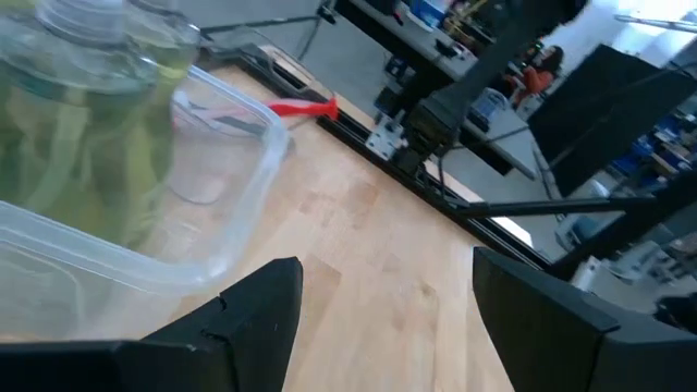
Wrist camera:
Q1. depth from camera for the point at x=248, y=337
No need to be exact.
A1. Roughly 0.07m.

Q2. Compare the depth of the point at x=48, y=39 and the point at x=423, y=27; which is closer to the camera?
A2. The point at x=48, y=39 is in front.

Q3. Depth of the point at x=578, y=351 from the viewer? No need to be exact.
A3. Estimated at 0.06m.

